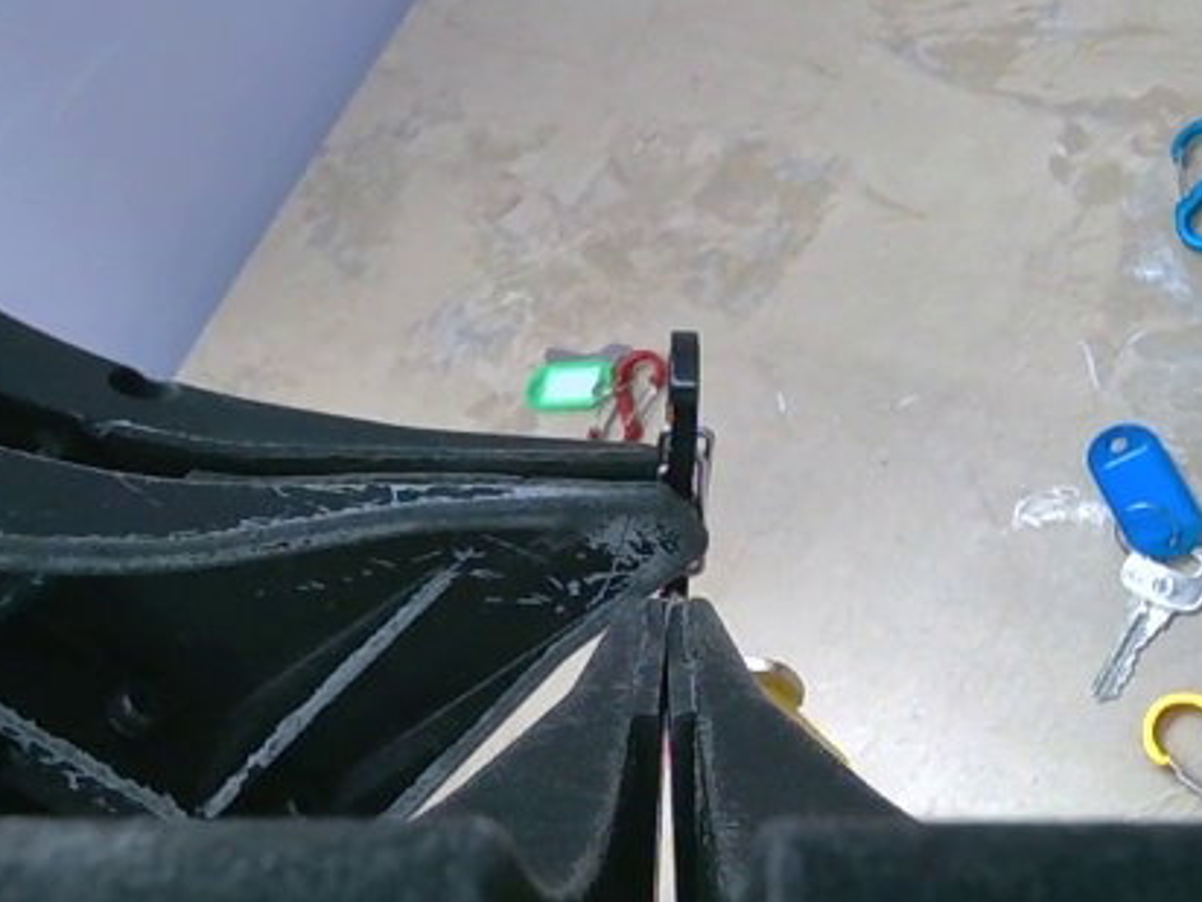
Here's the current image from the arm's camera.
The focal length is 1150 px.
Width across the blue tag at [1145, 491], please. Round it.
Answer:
2 cm
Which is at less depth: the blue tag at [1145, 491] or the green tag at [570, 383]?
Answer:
the blue tag
